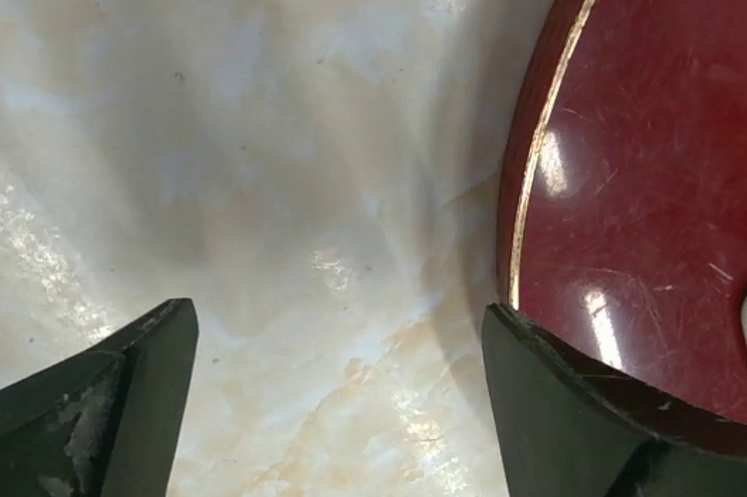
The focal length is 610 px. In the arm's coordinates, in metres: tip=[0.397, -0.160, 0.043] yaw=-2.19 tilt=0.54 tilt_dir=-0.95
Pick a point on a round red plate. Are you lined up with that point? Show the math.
Round red plate: at (727, 78)
Spot straight below the gripper: (317, 276)
Gap right in the image: about 0.117 m
Gap up in the image: about 0.054 m
Image right, in the arm's axes = (cos(yaw), sin(yaw)) = (cos(-2.19), sin(-2.19)) = (-0.580, -0.814)
Image up, in the arm's axes = (-sin(yaw), cos(yaw)) = (0.814, -0.580)
Move = gap right * image right + gap up * image up = 0.117 * (-0.580, -0.814) + 0.054 * (0.814, -0.580) = (-0.024, -0.127) m
New position = tip + move = (0.397, -0.160) + (-0.024, -0.127) = (0.373, -0.287) m
Length of the move = sqrt((-0.024)^2 + (-0.127)^2) = 0.129 m
Lined up (within 0.02 m)? 0.129 >= 0.02, so no
